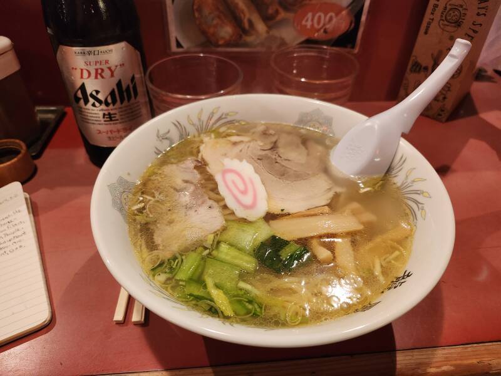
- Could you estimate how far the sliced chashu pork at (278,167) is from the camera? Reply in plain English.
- The depth is 300 mm.
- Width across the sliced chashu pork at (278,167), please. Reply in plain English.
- Best guess: 54 mm.
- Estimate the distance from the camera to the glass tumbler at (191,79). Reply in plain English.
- About 368 mm.
